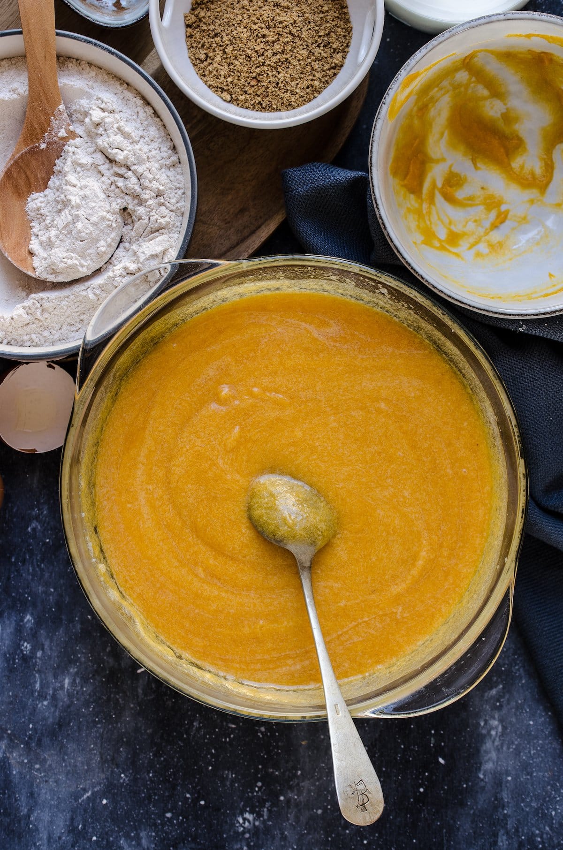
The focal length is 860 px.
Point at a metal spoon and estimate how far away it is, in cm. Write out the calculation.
Position in the image: (304, 540)
Opposite edges: (281, 476), (367, 823)
Apparent span = √((367 − 281)² + (823 − 476)²) = 357 px
Actual span ≈ 18.1 cm
Distance from the camera = focal length × actual span ÷ apparent span = 860 × 18.1 ÷ 357 = 43.6 cm
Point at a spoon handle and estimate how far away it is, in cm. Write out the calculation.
Position in the image: (342, 731)
Opposite edges: (293, 552), (367, 823)
Apparent span = √((367 − 293)² + (823 − 552)²) = 281 px
Actual span ≈ 14.0 cm
Distance from the camera = focal length × actual span ÷ apparent span = 860 × 14.0 ÷ 281 = 42.8 cm
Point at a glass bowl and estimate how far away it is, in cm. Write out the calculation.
Position in the image: (397, 301)
Opposite edges: (115, 294), (475, 682)
Apparent span = √((475 − 115)² + (682 − 294)²) = 529 px
Actual span ≈ 28.3 cm
Distance from the camera = focal length × actual span ÷ apparent span = 860 × 28.3 ÷ 529 = 46.0 cm
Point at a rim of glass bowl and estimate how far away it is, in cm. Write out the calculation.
Position in the image: (509, 520)
Opposite edges: (101, 353), (503, 642)
Apparent span = √((503 − 101)² + (642 − 353)²) = 495 px
Actual span ≈ 26.1 cm
Distance from the camera = focal length × actual span ÷ apparent span = 860 × 26.1 ÷ 495 = 45.3 cm
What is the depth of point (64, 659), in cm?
50.5
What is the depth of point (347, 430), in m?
0.45
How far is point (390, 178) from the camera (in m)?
0.46
